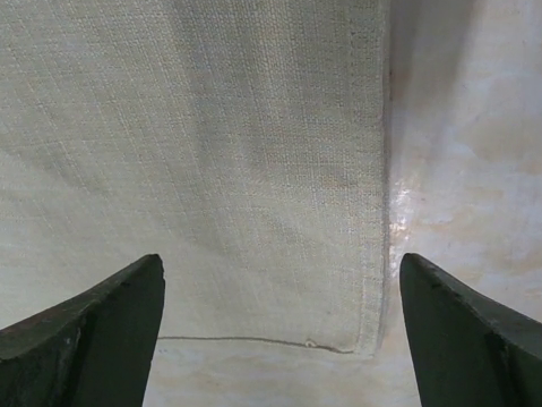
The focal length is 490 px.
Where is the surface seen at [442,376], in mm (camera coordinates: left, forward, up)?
(-38, 107, -38)

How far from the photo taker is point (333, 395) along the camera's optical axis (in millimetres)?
303

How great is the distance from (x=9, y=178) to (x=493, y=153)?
0.580 ft

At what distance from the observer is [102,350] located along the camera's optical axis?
0.330 feet

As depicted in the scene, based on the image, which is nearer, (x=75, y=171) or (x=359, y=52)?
(x=359, y=52)

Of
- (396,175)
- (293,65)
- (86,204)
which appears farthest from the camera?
(86,204)

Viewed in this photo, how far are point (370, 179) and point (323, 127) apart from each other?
0.091 ft

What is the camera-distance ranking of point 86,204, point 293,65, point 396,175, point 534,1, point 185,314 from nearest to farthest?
point 534,1, point 293,65, point 396,175, point 86,204, point 185,314

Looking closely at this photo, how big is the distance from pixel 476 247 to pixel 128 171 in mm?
136

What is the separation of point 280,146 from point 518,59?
0.076 meters

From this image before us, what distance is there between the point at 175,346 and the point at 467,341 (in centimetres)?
21.5

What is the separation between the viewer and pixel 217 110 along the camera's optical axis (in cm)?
15.6

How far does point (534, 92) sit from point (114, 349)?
0.427 feet

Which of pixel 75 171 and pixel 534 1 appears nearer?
pixel 534 1

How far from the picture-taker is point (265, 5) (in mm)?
129

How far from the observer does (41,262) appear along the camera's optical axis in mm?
233

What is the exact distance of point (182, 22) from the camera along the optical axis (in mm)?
136

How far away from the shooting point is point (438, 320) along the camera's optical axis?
0.110 meters

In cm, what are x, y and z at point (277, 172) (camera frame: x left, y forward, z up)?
(-0.3, 17.3, 1.1)

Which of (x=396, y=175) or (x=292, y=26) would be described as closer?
(x=292, y=26)

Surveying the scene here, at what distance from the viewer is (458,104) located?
0.470ft

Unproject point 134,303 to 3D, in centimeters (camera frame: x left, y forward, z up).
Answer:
(3.3, 12.0, -2.4)

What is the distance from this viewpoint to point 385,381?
0.283 metres
